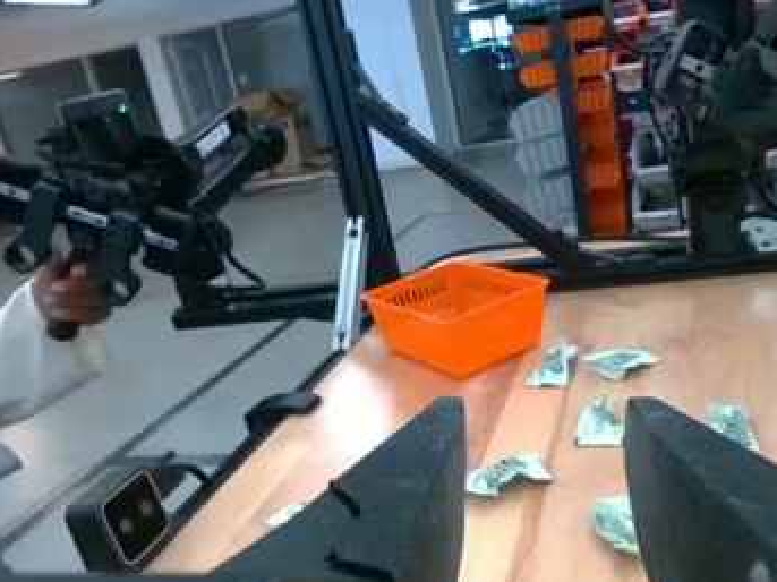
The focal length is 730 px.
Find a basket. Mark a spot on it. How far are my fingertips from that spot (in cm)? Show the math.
Where the fingertips would meet: pixel (544, 427), depth ≈ 10.9 cm
Basket: pixel (447, 334), depth ≈ 58.2 cm
Ahead = object depth - fingertip depth = 58.2 - 10.9 = 47.3 cm
Right of the fingertips ≈ -3.2 cm
Down from the fingertips ≈ 0.6 cm
Straight-line distance = √(ahead² + right² + down²) = √(47.3² + (-3.2)² + 0.6²) = 47.4 cm
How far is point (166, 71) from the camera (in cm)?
492.4
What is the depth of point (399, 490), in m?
0.07
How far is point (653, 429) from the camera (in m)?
0.09
